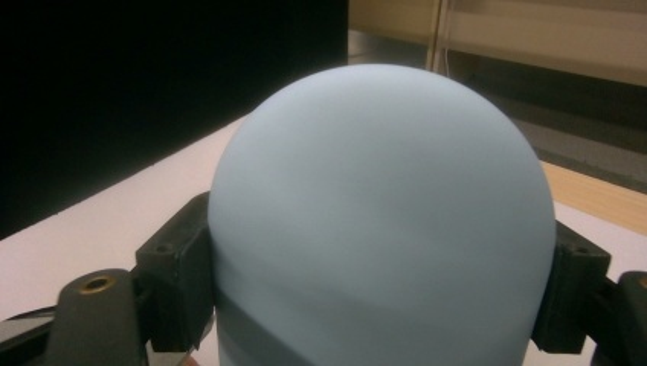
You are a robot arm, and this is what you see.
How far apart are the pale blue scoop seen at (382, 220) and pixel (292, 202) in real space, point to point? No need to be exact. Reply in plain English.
The 3D distance between the pale blue scoop seen at (382, 220) and pixel (292, 202) comes to 18 mm.

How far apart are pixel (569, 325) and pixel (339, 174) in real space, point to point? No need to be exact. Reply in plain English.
The 3D distance between pixel (569, 325) and pixel (339, 174) comes to 62 mm.

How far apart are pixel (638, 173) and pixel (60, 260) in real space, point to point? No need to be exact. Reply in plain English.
The 3D distance between pixel (638, 173) and pixel (60, 260) comes to 1871 mm.

